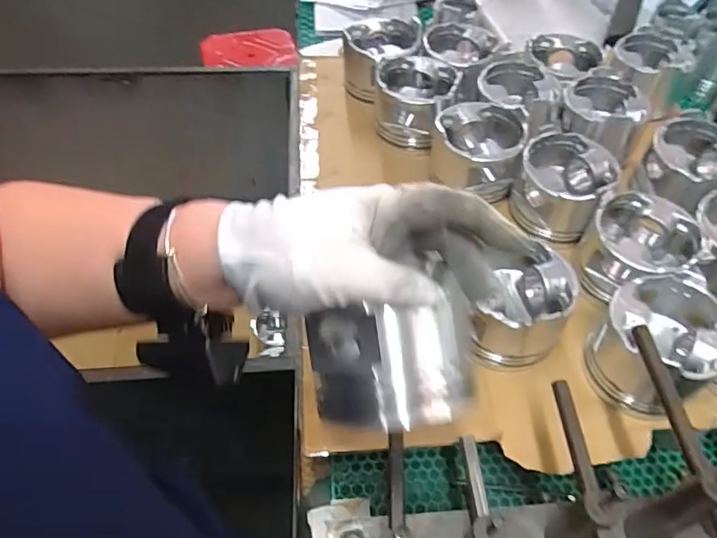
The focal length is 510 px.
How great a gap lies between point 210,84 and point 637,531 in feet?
3.891

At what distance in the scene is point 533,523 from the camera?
14.26 inches

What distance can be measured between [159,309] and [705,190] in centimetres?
53.2

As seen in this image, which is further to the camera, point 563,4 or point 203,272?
point 563,4

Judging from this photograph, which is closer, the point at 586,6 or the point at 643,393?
the point at 643,393

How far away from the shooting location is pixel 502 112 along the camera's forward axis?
1.965ft

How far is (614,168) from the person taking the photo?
21.25 inches

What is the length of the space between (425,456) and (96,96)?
1.187 meters

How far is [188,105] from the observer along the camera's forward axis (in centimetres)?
127.8

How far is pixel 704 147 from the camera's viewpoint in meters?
0.587

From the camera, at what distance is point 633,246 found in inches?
18.73

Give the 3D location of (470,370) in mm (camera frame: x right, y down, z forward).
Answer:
(103, 93, 459)

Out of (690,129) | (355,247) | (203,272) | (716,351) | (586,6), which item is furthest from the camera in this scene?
(586,6)

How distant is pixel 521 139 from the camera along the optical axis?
0.559 m

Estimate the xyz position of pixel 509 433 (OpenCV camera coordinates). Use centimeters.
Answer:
(13.2, 14.4, 43.0)

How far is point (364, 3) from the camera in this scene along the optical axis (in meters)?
1.056

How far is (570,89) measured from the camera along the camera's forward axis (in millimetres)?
624

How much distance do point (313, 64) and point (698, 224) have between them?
0.567 metres

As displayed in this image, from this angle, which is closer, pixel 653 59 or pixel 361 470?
pixel 361 470

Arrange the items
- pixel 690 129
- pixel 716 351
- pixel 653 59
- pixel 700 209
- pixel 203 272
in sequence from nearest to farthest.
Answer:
1. pixel 203 272
2. pixel 716 351
3. pixel 700 209
4. pixel 690 129
5. pixel 653 59

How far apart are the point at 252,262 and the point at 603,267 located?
37.1 centimetres

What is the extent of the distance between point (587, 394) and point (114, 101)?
1247mm

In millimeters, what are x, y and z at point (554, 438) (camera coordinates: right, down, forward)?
(170, 148, 427)
